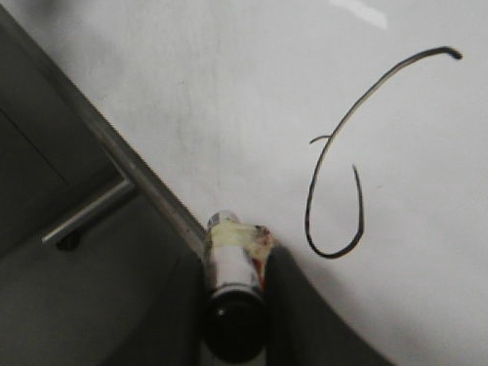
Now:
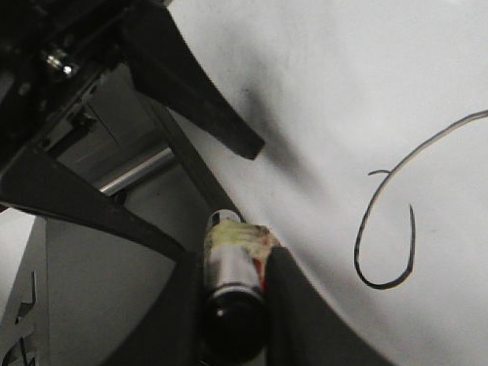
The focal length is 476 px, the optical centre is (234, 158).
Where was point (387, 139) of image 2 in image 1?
[324, 103]
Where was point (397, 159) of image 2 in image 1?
[336, 122]
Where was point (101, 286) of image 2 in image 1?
[57, 334]
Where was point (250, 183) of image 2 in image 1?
[195, 176]
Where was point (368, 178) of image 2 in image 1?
[310, 146]
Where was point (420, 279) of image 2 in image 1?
[372, 239]
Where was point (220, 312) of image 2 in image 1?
moved
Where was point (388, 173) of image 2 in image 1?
[329, 137]
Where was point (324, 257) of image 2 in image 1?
[276, 237]
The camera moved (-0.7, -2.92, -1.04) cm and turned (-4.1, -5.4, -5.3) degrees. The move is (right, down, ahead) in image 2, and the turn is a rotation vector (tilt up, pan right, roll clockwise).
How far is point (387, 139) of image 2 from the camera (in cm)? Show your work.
Match in image 1: (324, 103)
Lens distortion: small
With the camera's turn undone = (324, 103) rotated by (4.1, 5.4, 5.3) degrees = (379, 77)
Parallax in y = 77 - 139 = -62 px
Pixels from centre = 77 - 158 = -81 px
Depth = (focal length * move down - pixels from centre * move ahead) / parallax = (476 * (-2.92) - (-81) * (-1.04)) / (-62) = (-1389.92 - 84.24) / (-62) = -1474.16 / (-62) = 23.8 cm
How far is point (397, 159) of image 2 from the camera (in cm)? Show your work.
Match in image 1: (336, 122)
Lens distortion: small
With the camera's turn undone = (336, 122) rotated by (4.1, 5.4, 5.3) degrees = (390, 98)
Parallax in y = 98 - 159 = -61 px
Pixels from centre = 98 - 158 = -60 px
Depth = (focal length * move down - pixels from centre * move ahead) / parallax = (476 * (-2.92) - (-60) * (-1.04)) / (-61) = (-1389.92 - 62.4) / (-61) = -1452.32 / (-61) = 23.8 cm
